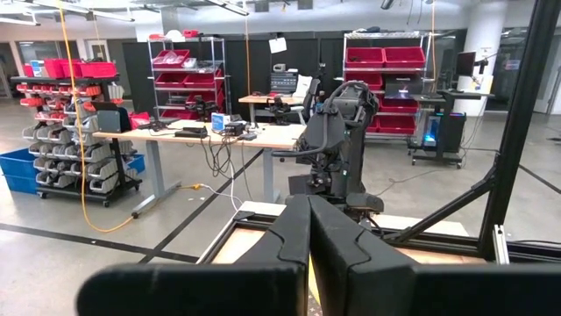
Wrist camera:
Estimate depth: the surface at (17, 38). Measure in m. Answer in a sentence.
The camera is separated from the surface at (17, 38) by 4.7 metres.
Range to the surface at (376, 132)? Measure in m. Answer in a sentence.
From the lens, the surface at (376, 132) is about 4.4 metres away.
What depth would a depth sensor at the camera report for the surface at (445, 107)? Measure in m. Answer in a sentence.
The surface at (445, 107) appears at a camera distance of 3.6 metres.
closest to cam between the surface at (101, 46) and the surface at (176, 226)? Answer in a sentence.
Depth-wise, of the surface at (101, 46) and the surface at (176, 226), the nearer is the surface at (176, 226).
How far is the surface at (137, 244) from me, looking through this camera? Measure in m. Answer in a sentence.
The surface at (137, 244) is at a depth of 2.2 metres.
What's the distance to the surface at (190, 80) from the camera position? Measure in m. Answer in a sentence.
The surface at (190, 80) sits 4.9 metres from the camera.
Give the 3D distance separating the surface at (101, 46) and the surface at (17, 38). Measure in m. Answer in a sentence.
The surface at (17, 38) lies at a distance from the surface at (101, 46) of about 1.2 metres.
